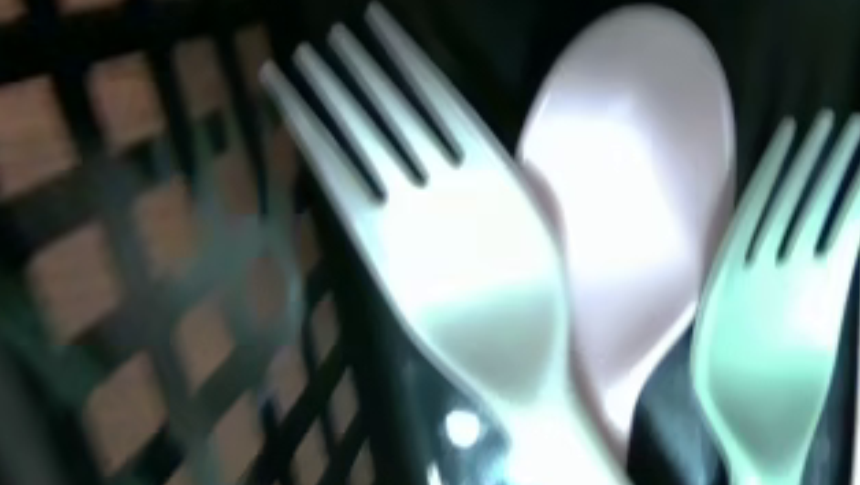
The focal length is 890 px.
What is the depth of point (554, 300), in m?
0.130
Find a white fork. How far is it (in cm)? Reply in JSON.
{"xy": [450, 234], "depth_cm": 12.5}
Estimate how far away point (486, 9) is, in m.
0.121
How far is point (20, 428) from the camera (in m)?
0.064
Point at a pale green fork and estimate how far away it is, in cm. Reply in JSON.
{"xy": [768, 335], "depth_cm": 13.3}
